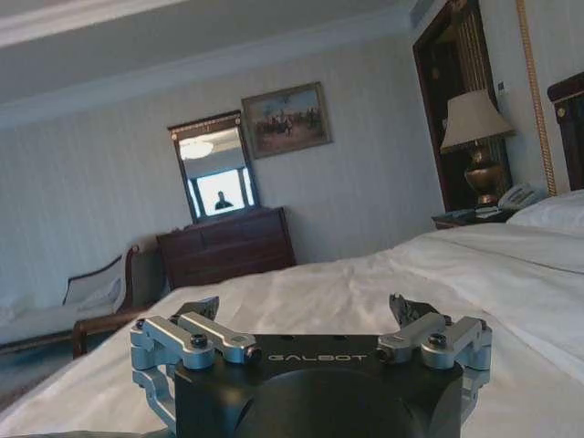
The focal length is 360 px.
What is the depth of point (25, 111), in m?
3.607
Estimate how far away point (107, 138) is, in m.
3.612
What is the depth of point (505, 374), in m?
0.529
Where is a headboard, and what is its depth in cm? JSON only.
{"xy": [567, 93], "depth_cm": 167.7}
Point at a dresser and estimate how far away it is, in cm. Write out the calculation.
Position in the image: (244, 244)
Opposite edges: (163, 262), (289, 234)
Size in pixels = √((289 − 163)² + (262 − 234)²) = 129 px
Real size ≈ 115.5 cm
Depth = focal length × real size ÷ size in pixels = 360 × 115.5 ÷ 129 = 322.3 cm
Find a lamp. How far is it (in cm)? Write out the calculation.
Position in the image: (475, 120)
Opposite edges: (468, 182), (485, 90)
Size in pixels = √((485 − 468)² + (182 − 90)²) = 94 px
Real size ≈ 57.3 cm
Depth = focal length × real size ÷ size in pixels = 360 × 57.3 ÷ 94 = 219.4 cm
